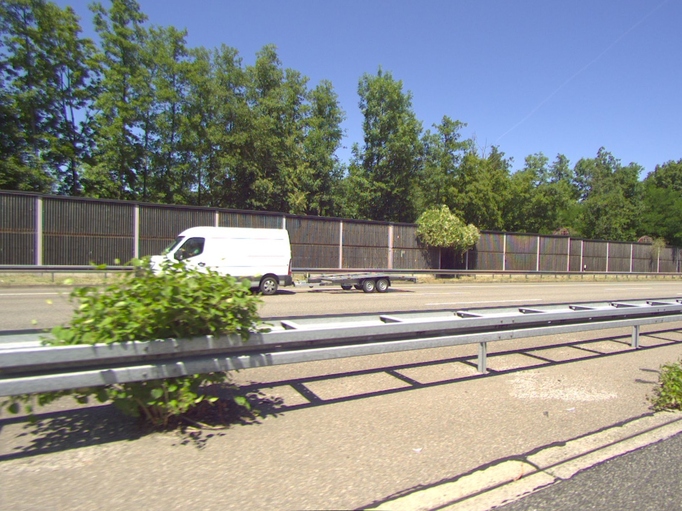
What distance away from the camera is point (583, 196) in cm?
5171

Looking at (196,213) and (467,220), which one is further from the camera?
(467,220)

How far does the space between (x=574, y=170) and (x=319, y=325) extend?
62217 millimetres

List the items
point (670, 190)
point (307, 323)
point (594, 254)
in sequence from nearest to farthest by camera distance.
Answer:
1. point (307, 323)
2. point (594, 254)
3. point (670, 190)

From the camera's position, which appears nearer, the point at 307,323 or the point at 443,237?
the point at 307,323

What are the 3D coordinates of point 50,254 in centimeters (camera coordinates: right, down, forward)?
(-1352, -3, 1960)

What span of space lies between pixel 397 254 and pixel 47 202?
20.4 m

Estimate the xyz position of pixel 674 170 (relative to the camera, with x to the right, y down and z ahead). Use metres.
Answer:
(44.29, -10.85, 55.44)

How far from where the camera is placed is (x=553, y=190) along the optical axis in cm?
3797

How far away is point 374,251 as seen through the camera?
28814 mm

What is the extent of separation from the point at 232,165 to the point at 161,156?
16.0 ft

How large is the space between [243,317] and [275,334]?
33cm

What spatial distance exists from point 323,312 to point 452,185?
3149 centimetres

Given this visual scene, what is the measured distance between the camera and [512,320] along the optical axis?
5.34 metres

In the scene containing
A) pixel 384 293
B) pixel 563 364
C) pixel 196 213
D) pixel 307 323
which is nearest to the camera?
pixel 307 323

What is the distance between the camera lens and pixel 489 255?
35.1 m

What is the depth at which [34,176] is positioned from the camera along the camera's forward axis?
21.6m

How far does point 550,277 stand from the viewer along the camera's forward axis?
34.7m

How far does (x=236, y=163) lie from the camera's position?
25.6m

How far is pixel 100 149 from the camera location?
2499 centimetres

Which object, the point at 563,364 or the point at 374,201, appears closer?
the point at 563,364

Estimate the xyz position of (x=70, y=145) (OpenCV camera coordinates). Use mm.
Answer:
(-15419, -6016, 24072)

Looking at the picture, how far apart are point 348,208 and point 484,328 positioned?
1059 inches
